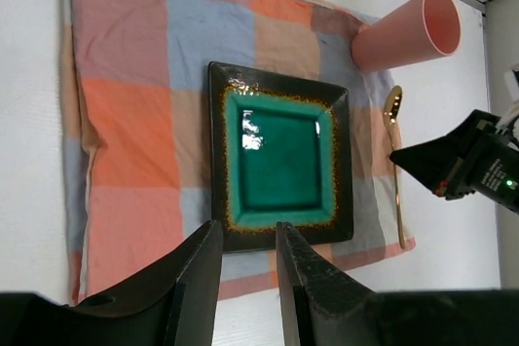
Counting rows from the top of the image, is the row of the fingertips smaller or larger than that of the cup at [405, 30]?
larger
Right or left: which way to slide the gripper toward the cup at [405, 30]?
right
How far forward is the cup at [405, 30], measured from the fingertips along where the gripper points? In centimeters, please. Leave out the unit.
36.8
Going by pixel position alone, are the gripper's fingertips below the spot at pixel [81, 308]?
no
